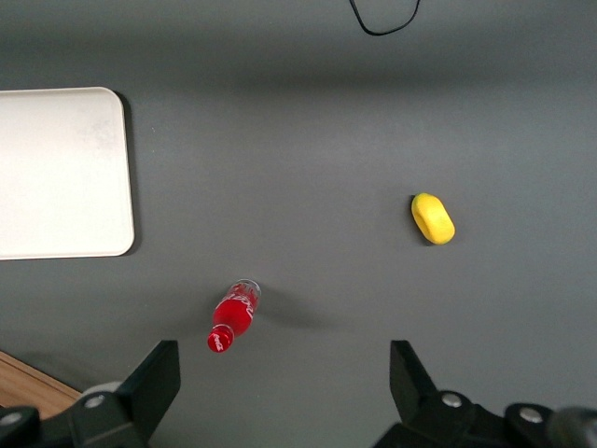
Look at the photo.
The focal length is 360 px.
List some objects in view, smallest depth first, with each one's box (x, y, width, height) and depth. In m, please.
red soda bottle: [207, 279, 54, 74], 0.463 m
yellow toy: [411, 192, 44, 53], 0.544 m
brown wooden board: [0, 352, 80, 67], 0.578 m
white rectangular tray: [0, 88, 134, 171], 0.584 m

